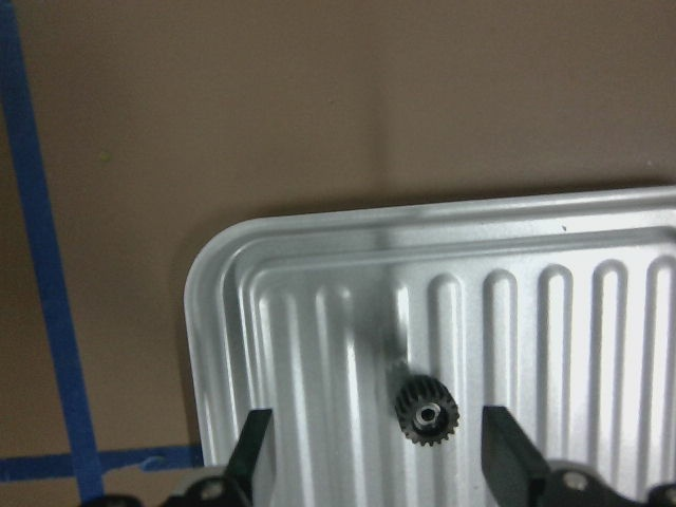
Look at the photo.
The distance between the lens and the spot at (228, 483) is 0.111 meters.
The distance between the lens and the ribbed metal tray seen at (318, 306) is 0.175 meters.
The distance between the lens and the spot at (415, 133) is 0.167 meters.
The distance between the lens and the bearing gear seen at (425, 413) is 0.177 meters.
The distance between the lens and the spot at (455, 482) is 0.190 meters.
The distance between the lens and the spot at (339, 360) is 0.179 meters.
